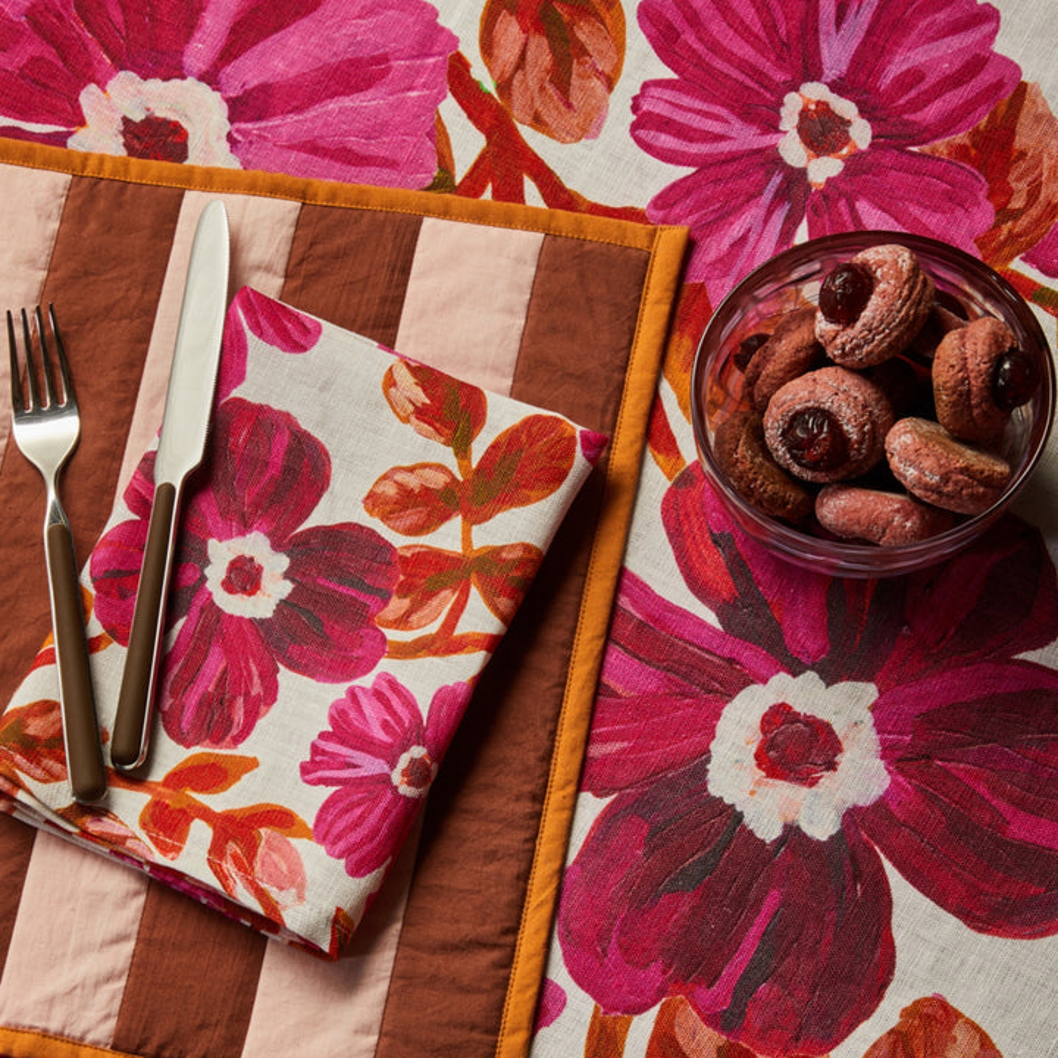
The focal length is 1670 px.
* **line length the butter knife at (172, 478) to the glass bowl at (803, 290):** 26.9 cm
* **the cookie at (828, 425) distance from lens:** 59.2 cm
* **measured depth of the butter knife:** 69.2 cm
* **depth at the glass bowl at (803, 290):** 66.6 cm
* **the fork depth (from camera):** 71.4 cm
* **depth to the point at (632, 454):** 71.0 cm
